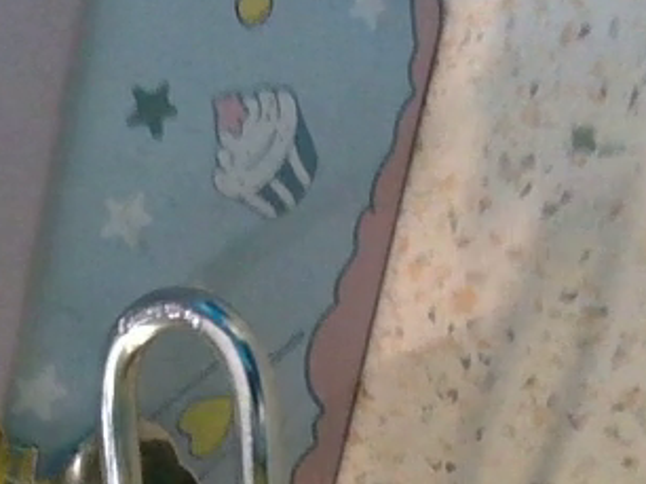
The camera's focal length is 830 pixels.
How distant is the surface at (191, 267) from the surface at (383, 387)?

1.5 in

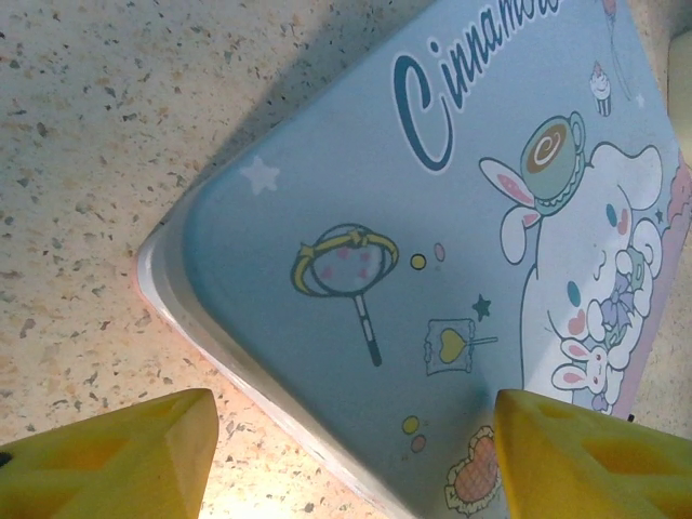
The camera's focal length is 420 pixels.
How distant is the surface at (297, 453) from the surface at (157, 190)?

3.9 in

